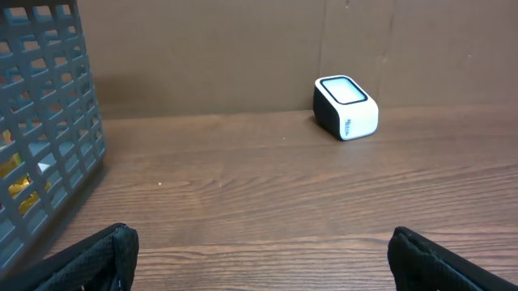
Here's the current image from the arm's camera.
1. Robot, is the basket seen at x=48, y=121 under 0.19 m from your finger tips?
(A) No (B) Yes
(A)
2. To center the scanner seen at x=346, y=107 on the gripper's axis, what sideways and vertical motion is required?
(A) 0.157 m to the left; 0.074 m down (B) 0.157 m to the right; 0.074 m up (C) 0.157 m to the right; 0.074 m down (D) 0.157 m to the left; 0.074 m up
(C)
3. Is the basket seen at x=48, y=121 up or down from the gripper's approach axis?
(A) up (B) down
(B)
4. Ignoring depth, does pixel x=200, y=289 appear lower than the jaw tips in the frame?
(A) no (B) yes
(B)
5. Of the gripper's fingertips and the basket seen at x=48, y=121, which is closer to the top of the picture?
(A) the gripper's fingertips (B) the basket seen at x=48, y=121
(B)
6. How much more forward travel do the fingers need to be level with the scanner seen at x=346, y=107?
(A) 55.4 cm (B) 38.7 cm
(B)
